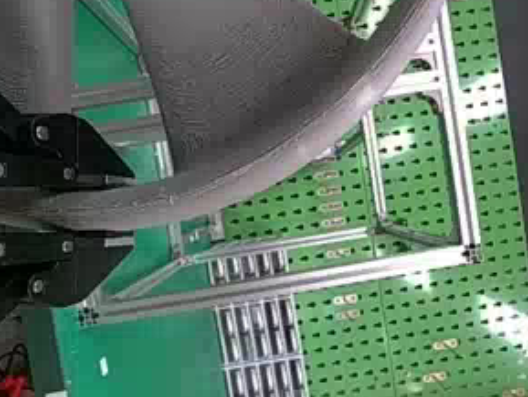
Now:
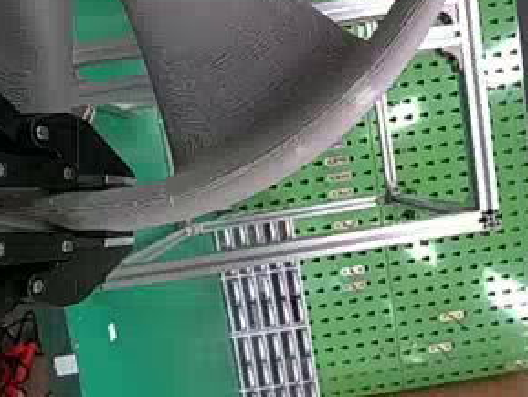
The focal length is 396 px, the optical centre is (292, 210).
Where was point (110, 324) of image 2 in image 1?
[102, 359]
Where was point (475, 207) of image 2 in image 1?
[458, 242]
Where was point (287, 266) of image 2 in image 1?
[281, 297]
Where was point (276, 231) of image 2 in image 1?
[270, 263]
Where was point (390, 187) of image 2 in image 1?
[379, 218]
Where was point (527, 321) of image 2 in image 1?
[521, 348]
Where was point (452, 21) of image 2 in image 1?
[430, 67]
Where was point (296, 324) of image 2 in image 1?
[290, 354]
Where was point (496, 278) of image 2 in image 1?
[488, 306]
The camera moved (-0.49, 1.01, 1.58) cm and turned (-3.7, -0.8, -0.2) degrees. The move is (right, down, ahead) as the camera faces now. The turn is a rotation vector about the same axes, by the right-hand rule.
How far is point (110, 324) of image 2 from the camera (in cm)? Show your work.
Same point in image 1: (102, 359)
Lens distortion: small
Without the rotation = (102, 359) rotated by (3.7, 0.8, 0.2) degrees = (112, 329)
Parallax in y = 329 - 324 = 5 px, too small to triangulate
Depth ≈ 45.2 cm
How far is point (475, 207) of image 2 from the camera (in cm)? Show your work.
Same point in image 1: (458, 242)
Lens distortion: small
Without the rotation = (458, 242) rotated by (3.7, 0.8, 0.2) degrees = (464, 217)
Parallax in x = 464 - 475 = -11 px
Pixels from centre = 464 - 292 = 172 px
Depth = (focal length · move right - pixels from centre · move ahead) / parallax = (396 · (-0.49) - 172 · 1.58) / (-11) = (-194.04 - 271.76) / (-11) = -465.8 / (-11) = 42.3 cm
